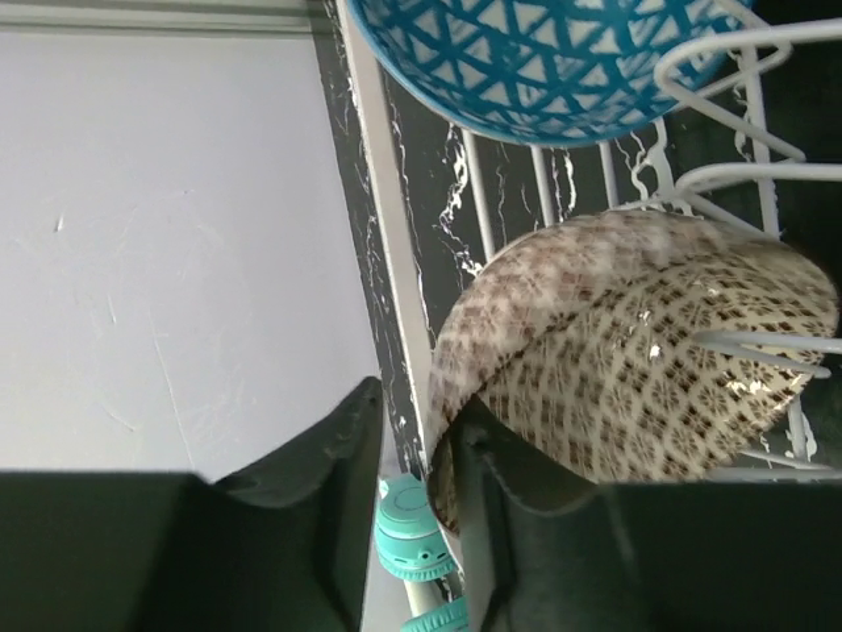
[request] For the blue patterned bowl at <554, 73>, what's the left/right correction for the gripper in centimetres?
[reply] right: 4.0 cm
[request] For the beige patterned bowl at <624, 395>, what's the left/right correction for the gripper in centimetres?
[reply] right: 7.7 cm
[request] camera to the beige patterned bowl at <624, 395> distance pls
Give it in centimetres.
[reply] about 19.0 cm
[request] Forward distance along the approach axis, fingertips to the blue patterned bowl at <554, 73> in centimetres?
[reply] about 6.9 cm
